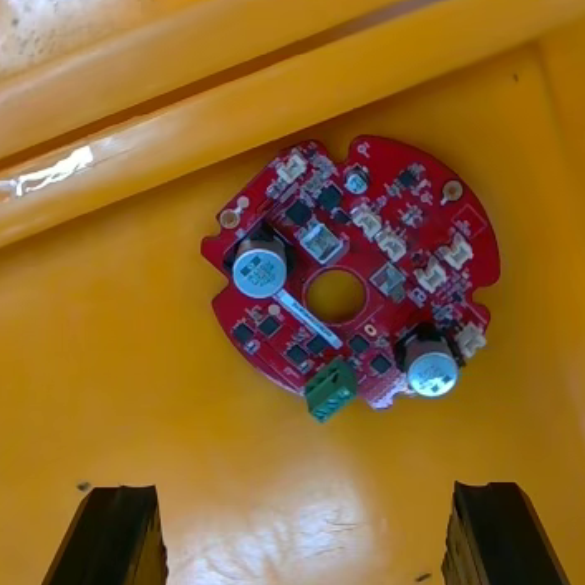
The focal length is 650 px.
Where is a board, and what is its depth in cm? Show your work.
Position in the image: (357, 272)
Endpoints: (213, 302), (496, 244)
Span in pixels = √((496 − 213)² + (302 − 244)²) = 289 px
Physical span ≈ 9.2 cm
Depth = focal length × physical span / span in pixels = 650 × 9.2 / 289 = 20.7 cm
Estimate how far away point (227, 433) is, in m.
0.22
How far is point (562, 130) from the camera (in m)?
0.22
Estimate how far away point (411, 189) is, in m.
0.20
